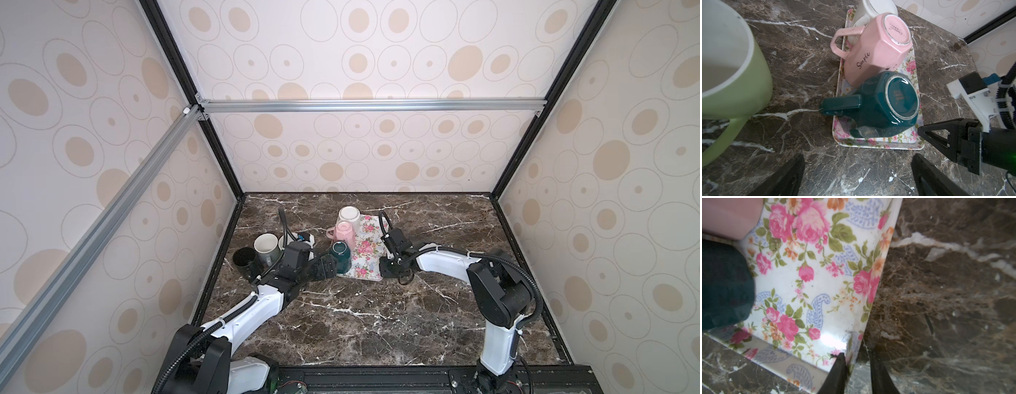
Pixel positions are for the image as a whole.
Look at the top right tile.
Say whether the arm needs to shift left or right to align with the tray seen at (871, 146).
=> The tray seen at (871, 146) lies to the gripper's right.
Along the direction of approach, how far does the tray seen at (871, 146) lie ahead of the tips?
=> The approach-axis offset between the TCP and the tray seen at (871, 146) is 78 mm.
